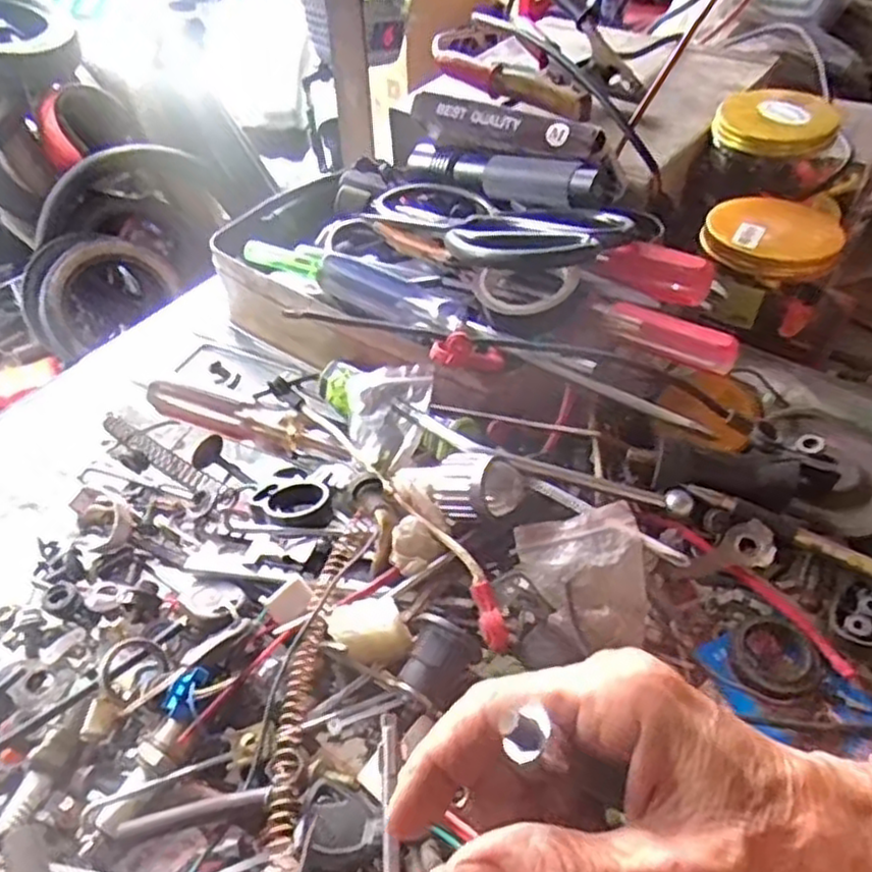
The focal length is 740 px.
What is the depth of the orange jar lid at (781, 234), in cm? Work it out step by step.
Edges: (701, 228), (842, 253)
Real size ≈ 9.0 cm
Apparent size = √((842 − 701)² + (253 − 228)²) = 143 px
Depth = focal length × real size ÷ apparent size = 740 × 9.0 ÷ 143 = 46.6 cm
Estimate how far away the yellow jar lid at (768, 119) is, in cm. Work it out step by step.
Edges: (710, 124), (841, 123)
Real size ≈ 9.3 cm
Apparent size = √((841 − 710)² + (124 − 123)²) = 131 px
Depth = focal length × real size ÷ apparent size = 740 × 9.3 ÷ 131 = 52.5 cm
